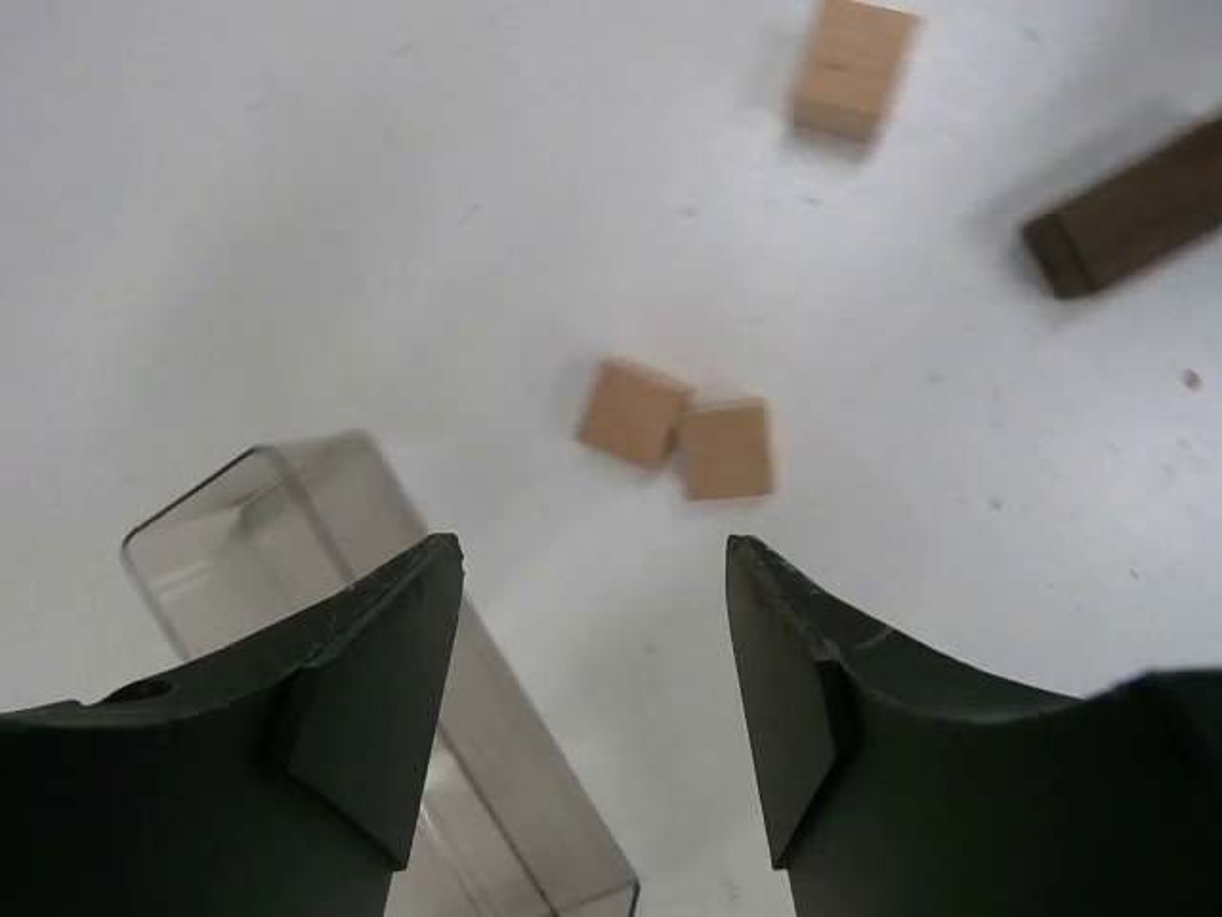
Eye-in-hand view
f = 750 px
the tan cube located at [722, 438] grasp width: 2.8 centimeters
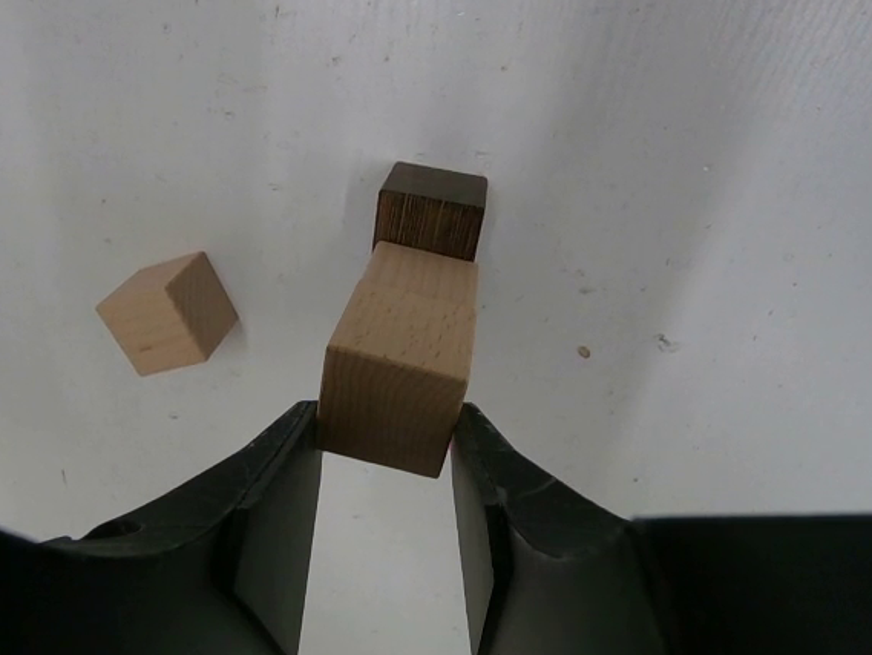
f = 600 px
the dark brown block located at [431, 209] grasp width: 2.9 centimeters
